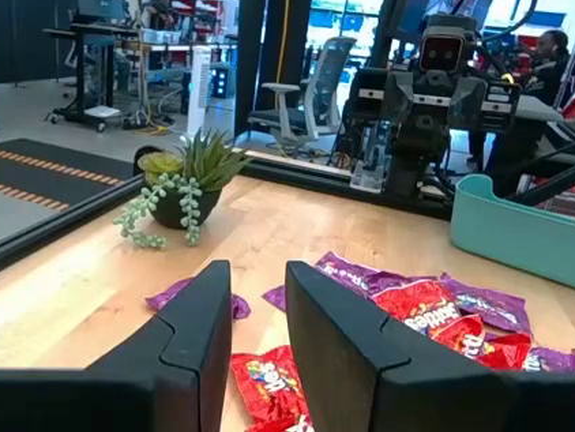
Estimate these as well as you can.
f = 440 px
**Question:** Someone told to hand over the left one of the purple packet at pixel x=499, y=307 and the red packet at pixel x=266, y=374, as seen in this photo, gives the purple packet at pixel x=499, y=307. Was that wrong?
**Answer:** yes

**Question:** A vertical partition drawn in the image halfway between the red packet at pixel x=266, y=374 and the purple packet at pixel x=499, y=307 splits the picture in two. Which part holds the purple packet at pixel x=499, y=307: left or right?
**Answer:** right

